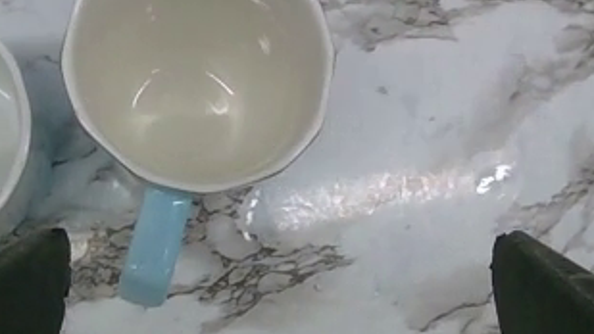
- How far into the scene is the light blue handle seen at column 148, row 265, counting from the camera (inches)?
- Depth: 9.0 in.
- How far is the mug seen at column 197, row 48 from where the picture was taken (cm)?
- Close to 27.2 cm.
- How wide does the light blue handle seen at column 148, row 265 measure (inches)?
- Around 0.6 in across.
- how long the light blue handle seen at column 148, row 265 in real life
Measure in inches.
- It's 1.5 in long.
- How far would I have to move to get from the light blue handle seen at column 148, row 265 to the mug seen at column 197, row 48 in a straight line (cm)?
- They're about 8.5 cm apart.
